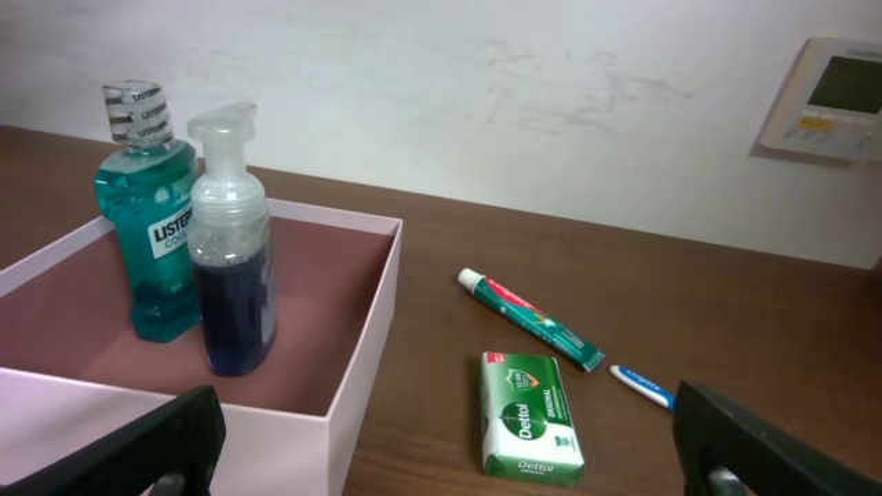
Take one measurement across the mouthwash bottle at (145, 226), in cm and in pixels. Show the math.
Actual size ~ 17.5 cm
Edges: (143, 81), (148, 339)
Apparent size = sqrt((148 - 143)**2 + (339 - 81)**2) = 258 px
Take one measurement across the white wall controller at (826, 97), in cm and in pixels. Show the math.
Actual size ~ 13.0 cm
Edges: (819, 155), (835, 39)
Apparent size = sqrt((835 - 819)**2 + (155 - 39)**2) = 117 px
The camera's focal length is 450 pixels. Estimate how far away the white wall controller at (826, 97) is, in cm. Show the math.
Distance from the camera = focal length * actual size / apparent size = 450 * 13.0 / 117 = 50.0 cm
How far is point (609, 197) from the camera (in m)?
0.60
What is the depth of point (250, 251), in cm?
26.7
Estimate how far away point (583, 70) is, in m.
0.53
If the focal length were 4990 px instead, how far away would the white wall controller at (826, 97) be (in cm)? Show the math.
Distance from the camera = focal length * actual size / apparent size = 4990 * 13.0 / 117 = 554.4 cm
